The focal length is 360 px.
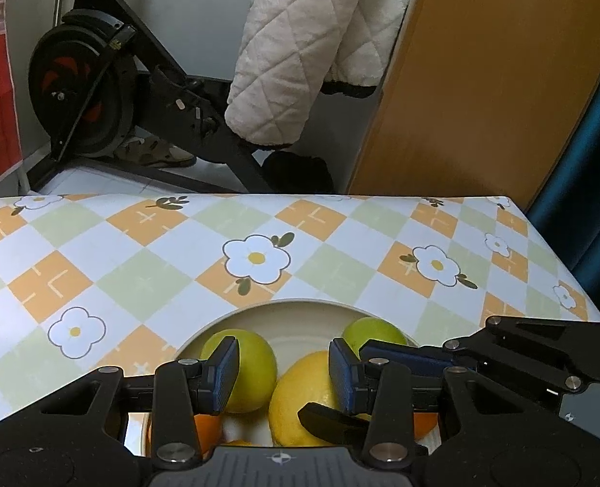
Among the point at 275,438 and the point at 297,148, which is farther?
the point at 297,148

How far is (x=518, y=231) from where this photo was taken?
1.496ft

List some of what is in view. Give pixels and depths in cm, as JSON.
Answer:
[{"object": "wooden panel", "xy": [508, 54], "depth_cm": 40.5}, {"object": "exercise bike", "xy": [97, 78], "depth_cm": 83.9}, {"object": "white quilted cover", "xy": [314, 30], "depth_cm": 55.0}, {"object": "big yellow lemon", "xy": [300, 405], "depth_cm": 16.5}, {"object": "cream plate", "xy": [290, 315], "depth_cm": 24.1}, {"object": "flowered tablecloth", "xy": [97, 272], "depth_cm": 25.4}]

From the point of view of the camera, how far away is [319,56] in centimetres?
58.9

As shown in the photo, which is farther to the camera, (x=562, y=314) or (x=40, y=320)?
(x=562, y=314)

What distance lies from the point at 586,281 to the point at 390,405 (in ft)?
1.961

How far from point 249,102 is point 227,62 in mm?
576

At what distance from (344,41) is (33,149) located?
1.199 metres

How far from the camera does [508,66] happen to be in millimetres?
417

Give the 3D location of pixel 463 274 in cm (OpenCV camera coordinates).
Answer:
(17.3, 3.1, 35.4)

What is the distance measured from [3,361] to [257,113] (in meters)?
0.595

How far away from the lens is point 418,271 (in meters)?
0.340

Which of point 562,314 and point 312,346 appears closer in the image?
point 312,346

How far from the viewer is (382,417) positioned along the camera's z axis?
0.240 feet

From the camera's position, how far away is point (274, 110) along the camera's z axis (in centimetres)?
65.1

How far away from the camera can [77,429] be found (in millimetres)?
56

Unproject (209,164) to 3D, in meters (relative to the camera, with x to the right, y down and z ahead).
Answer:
(-0.330, -0.293, 1.286)

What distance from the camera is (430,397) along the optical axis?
0.315 ft
